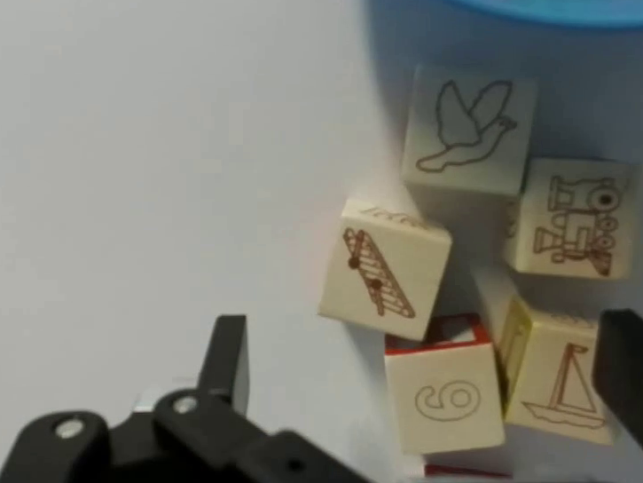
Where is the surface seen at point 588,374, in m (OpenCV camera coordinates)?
(0.071, 0.035, 0.174)

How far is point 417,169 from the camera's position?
6.60 inches

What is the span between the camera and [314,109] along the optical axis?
0.642 ft

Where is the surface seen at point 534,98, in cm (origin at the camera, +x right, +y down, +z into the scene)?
(5.2, -3.5, 16.2)

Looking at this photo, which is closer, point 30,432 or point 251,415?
point 30,432

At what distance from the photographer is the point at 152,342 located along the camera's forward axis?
0.713 ft

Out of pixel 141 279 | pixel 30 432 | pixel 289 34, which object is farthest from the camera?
pixel 141 279

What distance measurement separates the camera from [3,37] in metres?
0.20

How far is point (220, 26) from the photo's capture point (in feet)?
0.63

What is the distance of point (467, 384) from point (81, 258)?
12.9cm

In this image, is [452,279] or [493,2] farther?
[452,279]

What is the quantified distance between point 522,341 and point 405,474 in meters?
0.07

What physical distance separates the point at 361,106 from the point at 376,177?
21 millimetres

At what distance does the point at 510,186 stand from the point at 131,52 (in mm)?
118

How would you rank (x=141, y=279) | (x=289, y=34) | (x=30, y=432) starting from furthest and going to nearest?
(x=141, y=279)
(x=289, y=34)
(x=30, y=432)

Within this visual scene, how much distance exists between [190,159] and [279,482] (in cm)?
13.5

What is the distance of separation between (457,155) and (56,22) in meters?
0.13

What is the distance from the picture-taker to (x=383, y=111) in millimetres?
193

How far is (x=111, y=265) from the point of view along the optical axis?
0.699ft

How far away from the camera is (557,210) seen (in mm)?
167

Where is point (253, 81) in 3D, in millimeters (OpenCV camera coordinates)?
(-21, -48, 196)

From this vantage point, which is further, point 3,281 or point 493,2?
point 3,281

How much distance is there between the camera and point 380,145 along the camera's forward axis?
0.642 ft
